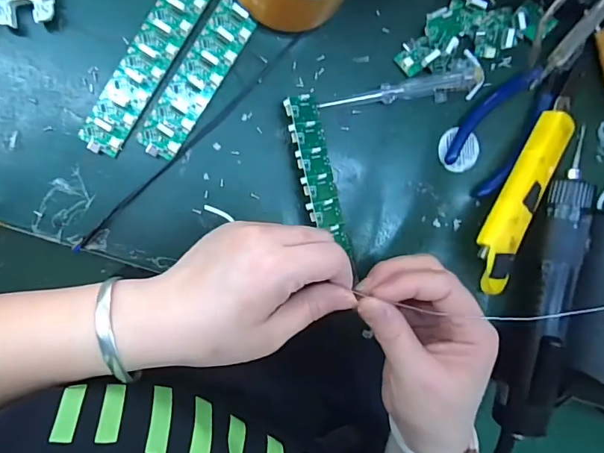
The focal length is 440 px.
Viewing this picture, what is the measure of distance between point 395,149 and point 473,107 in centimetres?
6.9

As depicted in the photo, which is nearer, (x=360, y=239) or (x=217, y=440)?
(x=217, y=440)

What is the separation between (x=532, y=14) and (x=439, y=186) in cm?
14.3

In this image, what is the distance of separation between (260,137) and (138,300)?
153 mm

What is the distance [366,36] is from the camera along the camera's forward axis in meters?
0.341

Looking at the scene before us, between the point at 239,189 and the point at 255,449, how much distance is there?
177mm

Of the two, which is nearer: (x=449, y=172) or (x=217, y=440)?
(x=217, y=440)

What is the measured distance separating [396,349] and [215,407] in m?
0.117

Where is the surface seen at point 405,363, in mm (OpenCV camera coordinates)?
(60, 82, 273)

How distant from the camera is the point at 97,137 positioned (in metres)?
0.301

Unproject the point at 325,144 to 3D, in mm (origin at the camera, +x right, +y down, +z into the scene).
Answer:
(17, -63, 334)

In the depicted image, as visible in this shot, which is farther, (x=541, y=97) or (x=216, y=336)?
(x=541, y=97)

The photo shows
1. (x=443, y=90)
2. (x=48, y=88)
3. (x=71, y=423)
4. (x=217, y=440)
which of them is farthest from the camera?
(x=443, y=90)

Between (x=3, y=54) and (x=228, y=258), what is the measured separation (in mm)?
227

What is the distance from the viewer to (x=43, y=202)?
30.0 centimetres

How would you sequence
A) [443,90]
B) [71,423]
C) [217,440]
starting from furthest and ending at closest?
1. [443,90]
2. [217,440]
3. [71,423]

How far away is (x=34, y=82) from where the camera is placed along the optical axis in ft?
0.964

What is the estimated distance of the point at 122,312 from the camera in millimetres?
242

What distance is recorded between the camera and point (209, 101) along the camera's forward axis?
0.316m

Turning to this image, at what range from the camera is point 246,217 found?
0.331 m

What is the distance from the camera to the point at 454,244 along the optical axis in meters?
0.369

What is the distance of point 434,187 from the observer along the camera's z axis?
0.360m

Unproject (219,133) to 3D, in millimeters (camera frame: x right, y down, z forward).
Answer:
(-63, -71, 322)
